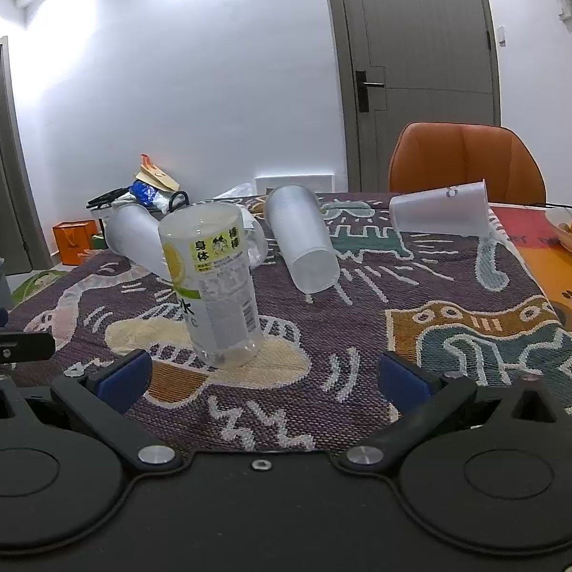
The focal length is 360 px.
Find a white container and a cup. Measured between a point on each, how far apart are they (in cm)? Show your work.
White container: pixel (292, 212), depth ≈ 44.1 cm
Cup: pixel (456, 210), depth ≈ 44.0 cm
Offset in the image plane ≈ 23.3 cm
Depth offset = 44.1 − 44.0 = 0.1 cm
Distance = √(offset in the image plane² + depth offset²) = √(23.3² + 0.1²) = 23.3 cm
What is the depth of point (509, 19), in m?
0.999
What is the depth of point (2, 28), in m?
1.736
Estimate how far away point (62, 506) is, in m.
0.039
